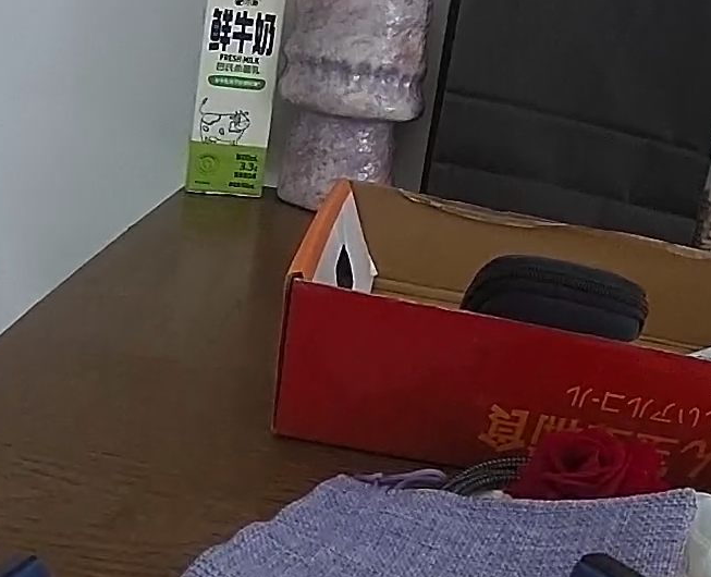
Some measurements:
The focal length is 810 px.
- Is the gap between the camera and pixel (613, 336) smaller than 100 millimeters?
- no
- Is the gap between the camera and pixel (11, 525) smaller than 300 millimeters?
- yes
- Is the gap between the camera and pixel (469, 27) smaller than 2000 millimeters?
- yes
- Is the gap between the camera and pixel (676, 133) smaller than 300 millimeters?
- no
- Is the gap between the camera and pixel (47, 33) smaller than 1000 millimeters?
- yes
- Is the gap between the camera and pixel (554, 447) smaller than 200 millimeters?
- no
